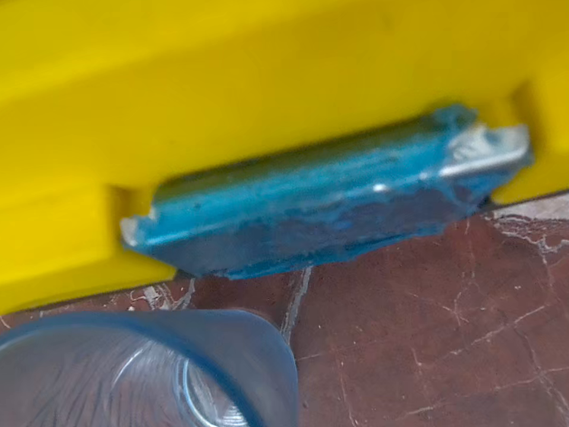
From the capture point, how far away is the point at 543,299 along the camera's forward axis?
197 mm

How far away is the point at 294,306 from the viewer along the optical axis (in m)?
0.214

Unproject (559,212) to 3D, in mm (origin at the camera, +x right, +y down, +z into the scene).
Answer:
(141, 0, 204)

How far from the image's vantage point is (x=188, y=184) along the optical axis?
6.8 cm

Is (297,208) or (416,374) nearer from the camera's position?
(297,208)

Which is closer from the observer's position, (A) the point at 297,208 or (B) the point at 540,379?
(A) the point at 297,208

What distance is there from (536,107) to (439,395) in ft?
0.566

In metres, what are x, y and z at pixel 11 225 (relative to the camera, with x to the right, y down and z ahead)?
(-0.046, 0.002, 0.068)

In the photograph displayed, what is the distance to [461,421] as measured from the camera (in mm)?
191

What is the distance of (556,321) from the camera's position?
194mm

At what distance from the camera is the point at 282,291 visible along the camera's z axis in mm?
216

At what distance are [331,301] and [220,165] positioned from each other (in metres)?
0.157

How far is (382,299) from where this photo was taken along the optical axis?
0.208 m

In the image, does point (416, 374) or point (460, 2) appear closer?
point (460, 2)

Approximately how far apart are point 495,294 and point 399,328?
0.168ft

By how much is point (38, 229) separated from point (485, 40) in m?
0.073

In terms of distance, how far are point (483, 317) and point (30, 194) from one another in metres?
0.202

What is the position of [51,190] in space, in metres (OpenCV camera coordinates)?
(-0.037, -0.003, 0.066)

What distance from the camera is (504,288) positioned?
201 millimetres

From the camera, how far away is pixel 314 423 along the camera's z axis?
201 millimetres

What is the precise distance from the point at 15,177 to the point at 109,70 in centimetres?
2.6
